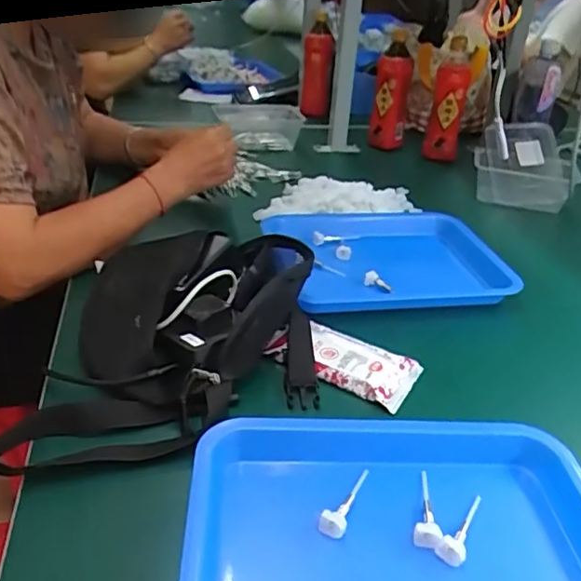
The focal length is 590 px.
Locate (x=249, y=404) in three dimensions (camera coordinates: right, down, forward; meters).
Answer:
(-0.036, 0.099, 0.511)

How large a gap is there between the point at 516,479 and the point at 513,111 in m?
0.932

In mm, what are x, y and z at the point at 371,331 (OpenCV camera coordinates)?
(92, 47, 663)

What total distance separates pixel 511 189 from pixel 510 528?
27.67 inches

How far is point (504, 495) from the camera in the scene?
17.64 inches

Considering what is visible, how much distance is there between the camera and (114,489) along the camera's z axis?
0.423 meters

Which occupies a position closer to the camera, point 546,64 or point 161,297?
point 161,297

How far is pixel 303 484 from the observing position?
1.421ft

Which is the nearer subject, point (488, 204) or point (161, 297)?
point (161, 297)

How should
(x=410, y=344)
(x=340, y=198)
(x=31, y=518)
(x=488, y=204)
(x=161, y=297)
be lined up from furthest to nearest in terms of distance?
(x=488, y=204)
(x=340, y=198)
(x=410, y=344)
(x=161, y=297)
(x=31, y=518)

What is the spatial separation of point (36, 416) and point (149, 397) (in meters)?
0.086

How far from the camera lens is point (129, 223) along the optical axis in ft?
2.320

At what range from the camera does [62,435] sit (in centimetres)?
46.0

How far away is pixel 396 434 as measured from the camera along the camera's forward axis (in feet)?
1.501

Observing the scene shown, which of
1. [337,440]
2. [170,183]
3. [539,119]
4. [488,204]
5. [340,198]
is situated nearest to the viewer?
[337,440]

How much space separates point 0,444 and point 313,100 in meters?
1.064

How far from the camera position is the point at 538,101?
3.510 feet

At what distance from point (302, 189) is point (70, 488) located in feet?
1.949

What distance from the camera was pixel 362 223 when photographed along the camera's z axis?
82.2 cm

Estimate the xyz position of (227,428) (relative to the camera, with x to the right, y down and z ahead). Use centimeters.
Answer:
(-4.7, 10.4, 44.0)

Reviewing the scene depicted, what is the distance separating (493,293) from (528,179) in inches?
17.01

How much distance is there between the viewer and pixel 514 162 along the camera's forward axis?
1013 mm

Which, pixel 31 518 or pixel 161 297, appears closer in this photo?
pixel 31 518
